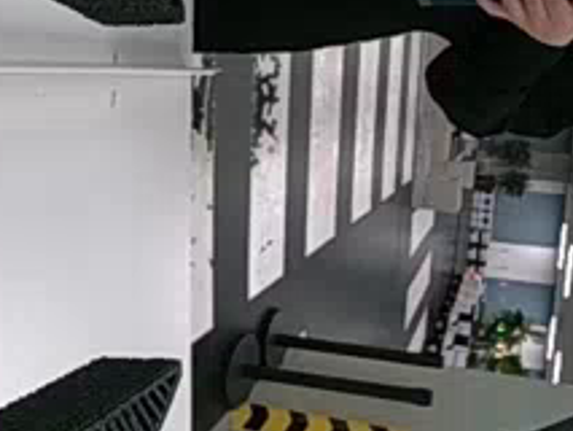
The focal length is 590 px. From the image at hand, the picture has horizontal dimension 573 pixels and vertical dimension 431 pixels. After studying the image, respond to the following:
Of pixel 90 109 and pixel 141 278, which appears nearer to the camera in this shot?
pixel 90 109

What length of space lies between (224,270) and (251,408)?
70.5cm

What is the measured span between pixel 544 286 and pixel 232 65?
13563 millimetres

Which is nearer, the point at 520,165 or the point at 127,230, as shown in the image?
the point at 127,230

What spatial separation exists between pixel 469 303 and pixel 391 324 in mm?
5769

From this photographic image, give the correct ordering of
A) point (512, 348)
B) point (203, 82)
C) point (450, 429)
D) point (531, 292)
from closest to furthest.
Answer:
point (203, 82) < point (450, 429) < point (512, 348) < point (531, 292)

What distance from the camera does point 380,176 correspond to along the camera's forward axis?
5070 mm

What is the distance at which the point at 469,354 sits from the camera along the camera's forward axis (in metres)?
10.452

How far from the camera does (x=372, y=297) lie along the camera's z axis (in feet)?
17.442

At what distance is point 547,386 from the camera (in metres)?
2.891

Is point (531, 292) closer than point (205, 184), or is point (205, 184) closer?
point (205, 184)

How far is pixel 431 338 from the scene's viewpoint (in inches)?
381.15

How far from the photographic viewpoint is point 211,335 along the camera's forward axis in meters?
2.527

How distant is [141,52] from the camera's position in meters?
0.633

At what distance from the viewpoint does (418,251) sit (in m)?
7.581

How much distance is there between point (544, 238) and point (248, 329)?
12.940 meters

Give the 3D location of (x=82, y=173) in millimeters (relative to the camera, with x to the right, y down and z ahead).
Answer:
(-183, -39, 581)

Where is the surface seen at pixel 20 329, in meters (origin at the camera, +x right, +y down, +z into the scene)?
(-0.216, 0.094, 0.538)

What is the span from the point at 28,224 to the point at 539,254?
15020mm

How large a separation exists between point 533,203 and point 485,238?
154.0 centimetres

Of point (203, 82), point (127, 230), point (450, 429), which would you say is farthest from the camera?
point (450, 429)

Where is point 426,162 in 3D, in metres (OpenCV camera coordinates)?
(1.712, -0.641, 6.967)

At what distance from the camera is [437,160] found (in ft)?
24.224
